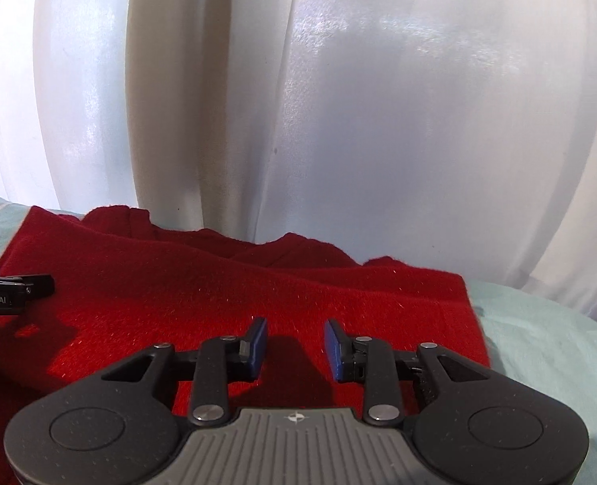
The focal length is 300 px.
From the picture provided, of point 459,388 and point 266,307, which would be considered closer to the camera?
point 459,388

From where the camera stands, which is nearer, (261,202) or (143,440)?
(143,440)

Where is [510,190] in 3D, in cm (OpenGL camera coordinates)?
(22.5, 5.8, -25.5)

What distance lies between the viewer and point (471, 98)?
0.222m

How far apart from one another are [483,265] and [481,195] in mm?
90

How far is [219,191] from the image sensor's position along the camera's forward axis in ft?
1.055

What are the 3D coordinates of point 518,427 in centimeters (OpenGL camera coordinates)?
(4.7, -3.8, -4.1)

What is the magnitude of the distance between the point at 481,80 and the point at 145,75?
0.324m

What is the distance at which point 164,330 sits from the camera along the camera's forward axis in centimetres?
15.8

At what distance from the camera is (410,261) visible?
12.71 inches

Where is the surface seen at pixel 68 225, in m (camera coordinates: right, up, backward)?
(-0.241, 0.021, -0.245)

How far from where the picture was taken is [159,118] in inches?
10.52

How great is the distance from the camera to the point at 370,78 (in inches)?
9.20

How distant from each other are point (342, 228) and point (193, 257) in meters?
0.166

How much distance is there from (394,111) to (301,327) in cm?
20.6

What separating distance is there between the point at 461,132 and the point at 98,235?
0.359 meters

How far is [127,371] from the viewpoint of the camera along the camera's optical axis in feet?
0.227

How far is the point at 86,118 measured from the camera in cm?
27.9

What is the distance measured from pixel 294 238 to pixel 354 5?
23.2 centimetres

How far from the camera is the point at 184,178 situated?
0.314 metres

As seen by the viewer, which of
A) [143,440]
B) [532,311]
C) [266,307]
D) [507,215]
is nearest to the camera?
[143,440]

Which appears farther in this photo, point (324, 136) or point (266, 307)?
point (324, 136)

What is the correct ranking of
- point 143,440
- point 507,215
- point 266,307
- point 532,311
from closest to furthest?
point 143,440 < point 266,307 < point 532,311 < point 507,215
